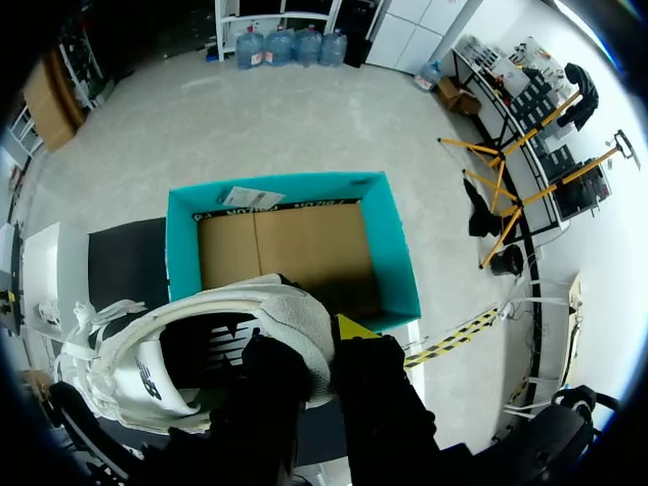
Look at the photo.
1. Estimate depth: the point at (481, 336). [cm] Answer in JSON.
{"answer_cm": 138}
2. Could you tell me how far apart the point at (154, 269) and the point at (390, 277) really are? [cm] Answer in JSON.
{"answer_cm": 54}
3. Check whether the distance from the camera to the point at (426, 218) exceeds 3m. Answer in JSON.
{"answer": false}
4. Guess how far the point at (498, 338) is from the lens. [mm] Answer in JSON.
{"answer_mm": 1419}
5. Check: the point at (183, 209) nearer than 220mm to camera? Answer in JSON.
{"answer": false}
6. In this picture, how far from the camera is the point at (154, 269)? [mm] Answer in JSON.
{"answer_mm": 397}
